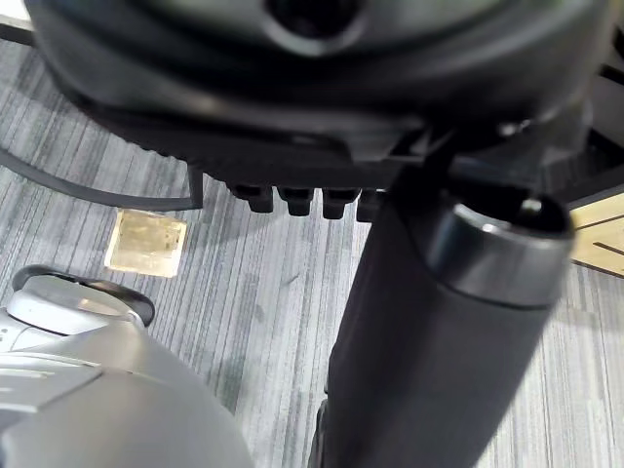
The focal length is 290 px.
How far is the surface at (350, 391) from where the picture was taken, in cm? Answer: 6.2 centimeters
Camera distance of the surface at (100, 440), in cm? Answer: 13.0 centimeters
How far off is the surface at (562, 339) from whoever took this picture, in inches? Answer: 36.6 inches
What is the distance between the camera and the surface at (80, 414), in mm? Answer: 140 millimeters
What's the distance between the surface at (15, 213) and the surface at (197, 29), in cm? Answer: 70.4 centimeters
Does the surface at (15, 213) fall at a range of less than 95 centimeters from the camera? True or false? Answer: True
